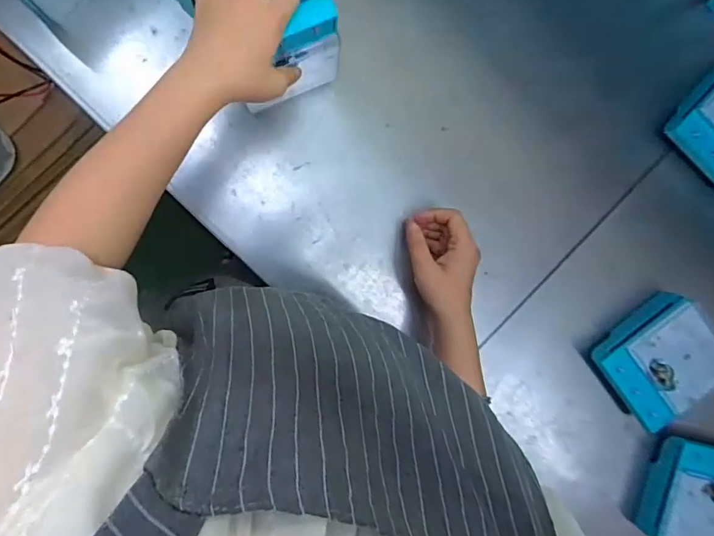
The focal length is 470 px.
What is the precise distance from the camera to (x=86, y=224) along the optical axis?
29.6cm

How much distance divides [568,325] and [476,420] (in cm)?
29.7

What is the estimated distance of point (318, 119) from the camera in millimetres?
477

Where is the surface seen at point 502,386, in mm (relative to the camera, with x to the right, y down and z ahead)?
(156, 129, 554)

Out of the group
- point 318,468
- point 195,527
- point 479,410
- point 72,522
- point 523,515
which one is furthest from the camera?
point 479,410

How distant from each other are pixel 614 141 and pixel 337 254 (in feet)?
1.093

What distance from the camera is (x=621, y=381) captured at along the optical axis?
0.536 metres

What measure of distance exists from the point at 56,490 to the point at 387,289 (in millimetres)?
398

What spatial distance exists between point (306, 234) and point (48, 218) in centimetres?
26.0

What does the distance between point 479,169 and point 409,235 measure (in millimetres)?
203

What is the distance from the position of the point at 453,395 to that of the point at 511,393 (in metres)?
0.270

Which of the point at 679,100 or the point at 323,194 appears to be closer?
the point at 323,194

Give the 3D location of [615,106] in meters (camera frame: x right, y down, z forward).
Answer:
(0.284, -0.183, 0.561)

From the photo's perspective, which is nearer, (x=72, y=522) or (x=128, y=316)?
(x=72, y=522)

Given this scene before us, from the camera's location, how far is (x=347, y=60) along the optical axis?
2.090ft

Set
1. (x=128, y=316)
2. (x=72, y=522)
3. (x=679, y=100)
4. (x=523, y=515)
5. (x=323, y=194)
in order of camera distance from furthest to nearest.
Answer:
1. (x=679, y=100)
2. (x=323, y=194)
3. (x=523, y=515)
4. (x=128, y=316)
5. (x=72, y=522)

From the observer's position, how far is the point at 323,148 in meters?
0.482

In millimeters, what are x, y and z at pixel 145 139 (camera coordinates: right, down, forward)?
(-148, -90, 306)

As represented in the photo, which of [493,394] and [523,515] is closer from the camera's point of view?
[523,515]

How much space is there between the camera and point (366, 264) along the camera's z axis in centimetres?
51.0

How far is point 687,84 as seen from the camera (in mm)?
551

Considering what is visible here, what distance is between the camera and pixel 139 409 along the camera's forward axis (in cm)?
18.3

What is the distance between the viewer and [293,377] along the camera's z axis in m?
0.229
